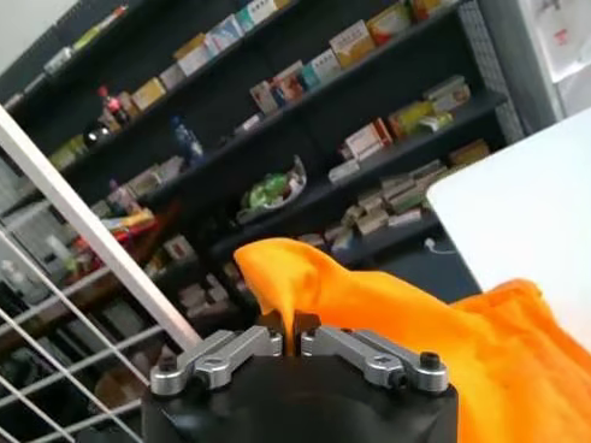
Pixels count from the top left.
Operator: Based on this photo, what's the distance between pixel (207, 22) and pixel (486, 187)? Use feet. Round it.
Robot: 5
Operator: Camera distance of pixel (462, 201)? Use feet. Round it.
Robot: 2
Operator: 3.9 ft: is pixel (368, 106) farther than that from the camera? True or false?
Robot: true
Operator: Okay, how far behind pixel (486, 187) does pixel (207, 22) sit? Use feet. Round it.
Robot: 4
